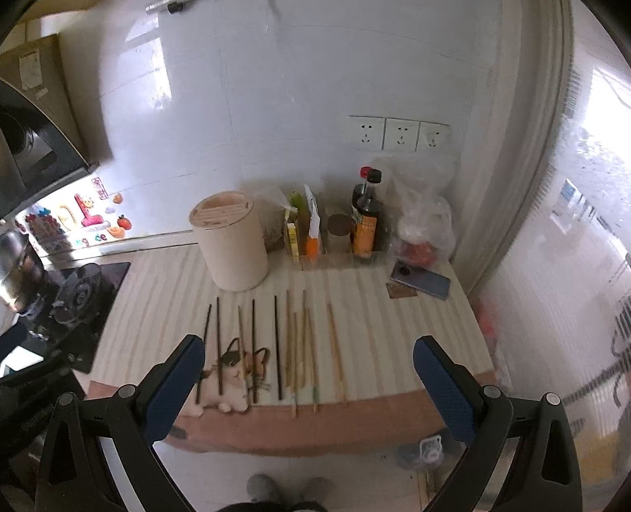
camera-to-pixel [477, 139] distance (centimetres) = 48
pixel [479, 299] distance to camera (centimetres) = 65
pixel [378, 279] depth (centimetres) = 59
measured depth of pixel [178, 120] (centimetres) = 45
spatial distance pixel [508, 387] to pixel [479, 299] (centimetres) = 28
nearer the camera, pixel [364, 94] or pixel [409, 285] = pixel [364, 94]
